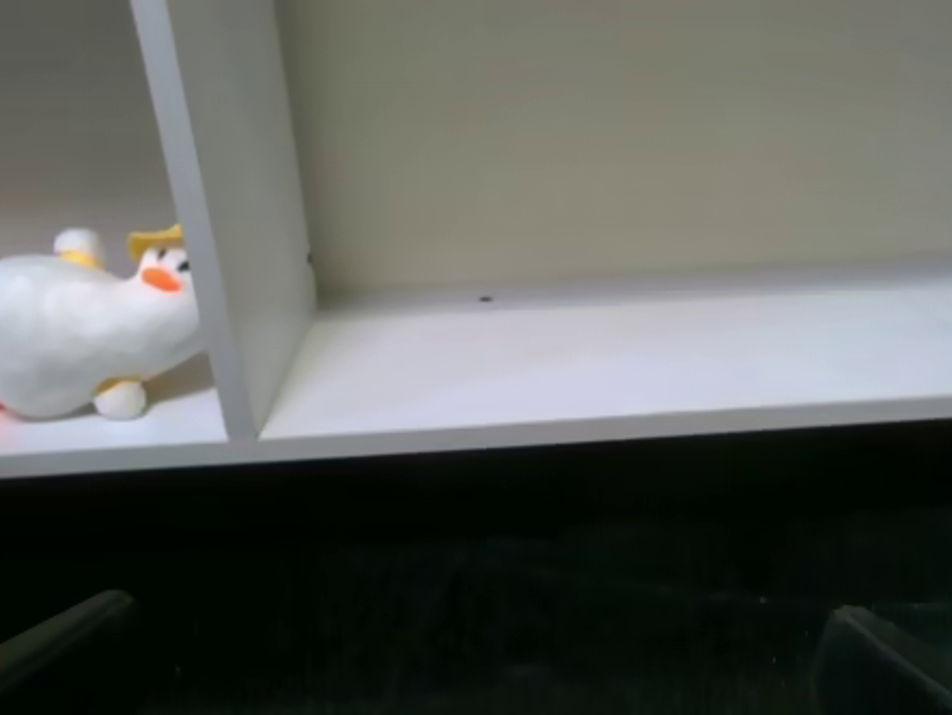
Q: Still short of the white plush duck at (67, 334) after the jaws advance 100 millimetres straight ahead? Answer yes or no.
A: yes
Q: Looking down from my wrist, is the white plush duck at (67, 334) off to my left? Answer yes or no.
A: yes
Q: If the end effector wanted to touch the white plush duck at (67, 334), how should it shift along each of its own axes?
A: 190 millimetres left / 52 millimetres down / 213 millimetres forward
